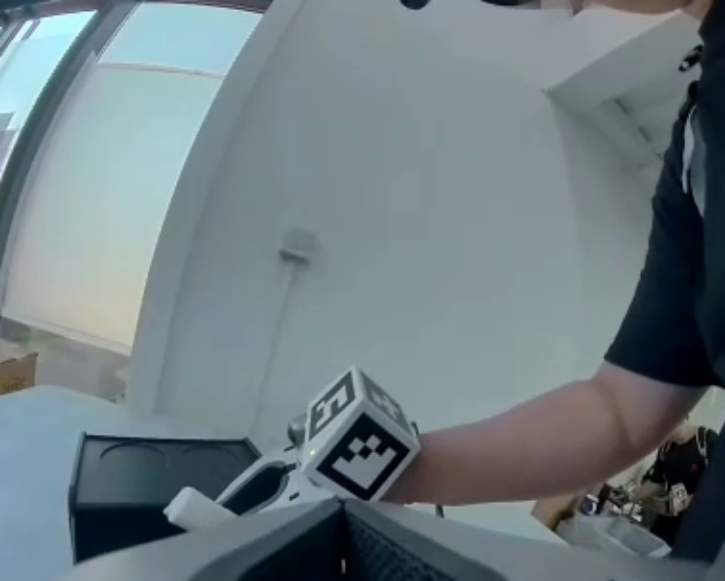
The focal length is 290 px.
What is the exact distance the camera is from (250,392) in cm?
74.0

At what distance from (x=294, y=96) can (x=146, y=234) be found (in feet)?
2.459

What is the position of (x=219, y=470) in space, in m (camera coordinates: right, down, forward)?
(-0.188, 0.231, 0.302)

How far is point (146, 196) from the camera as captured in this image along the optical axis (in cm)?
100.6

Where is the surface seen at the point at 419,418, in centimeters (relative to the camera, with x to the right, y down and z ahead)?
(19.5, 41.7, 88.8)

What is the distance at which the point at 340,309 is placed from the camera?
840 millimetres

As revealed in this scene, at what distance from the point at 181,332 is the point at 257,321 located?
0.219 m

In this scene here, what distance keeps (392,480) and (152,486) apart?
0.270m

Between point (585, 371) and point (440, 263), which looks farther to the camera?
point (585, 371)

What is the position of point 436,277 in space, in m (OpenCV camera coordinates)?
(0.236, -0.046, 0.942)

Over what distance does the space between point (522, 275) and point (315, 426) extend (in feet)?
3.556

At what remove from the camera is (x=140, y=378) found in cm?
63.8

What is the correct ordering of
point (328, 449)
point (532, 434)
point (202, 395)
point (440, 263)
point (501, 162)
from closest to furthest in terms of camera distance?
point (328, 449)
point (532, 434)
point (202, 395)
point (440, 263)
point (501, 162)

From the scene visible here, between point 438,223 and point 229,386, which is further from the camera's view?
point 438,223

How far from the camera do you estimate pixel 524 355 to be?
1.042 m

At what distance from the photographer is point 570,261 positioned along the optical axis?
3.798 ft

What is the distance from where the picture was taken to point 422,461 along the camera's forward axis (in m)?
0.221

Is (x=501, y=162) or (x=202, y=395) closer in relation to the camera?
(x=202, y=395)

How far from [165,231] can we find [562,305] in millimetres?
1453

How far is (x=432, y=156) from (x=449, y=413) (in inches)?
34.43

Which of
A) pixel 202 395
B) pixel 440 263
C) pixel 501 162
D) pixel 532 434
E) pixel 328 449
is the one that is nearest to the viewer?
pixel 328 449

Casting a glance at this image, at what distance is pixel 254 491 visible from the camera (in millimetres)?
226

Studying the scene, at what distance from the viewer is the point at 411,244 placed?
0.924 m
